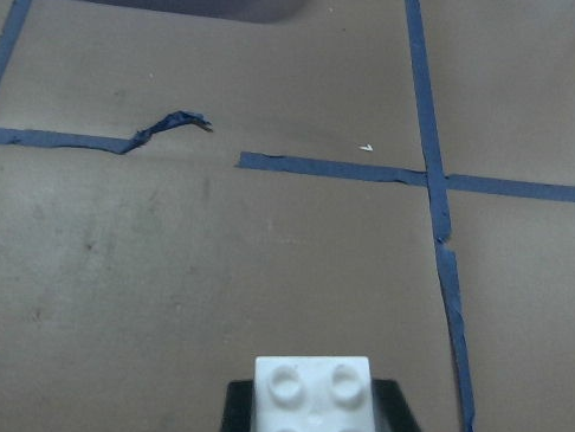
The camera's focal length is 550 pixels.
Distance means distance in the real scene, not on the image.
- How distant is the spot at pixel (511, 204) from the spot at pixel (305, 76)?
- 13.3 centimetres.
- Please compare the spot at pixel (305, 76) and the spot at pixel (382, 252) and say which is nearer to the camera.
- The spot at pixel (382, 252).
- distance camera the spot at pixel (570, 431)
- 23.1 centimetres.
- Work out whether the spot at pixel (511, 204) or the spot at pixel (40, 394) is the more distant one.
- The spot at pixel (511, 204).
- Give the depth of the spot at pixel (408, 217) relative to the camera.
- 27.6 centimetres.
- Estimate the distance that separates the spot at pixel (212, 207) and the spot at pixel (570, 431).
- 18.5 centimetres.
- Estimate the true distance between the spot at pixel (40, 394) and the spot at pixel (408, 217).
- 18.4 centimetres.
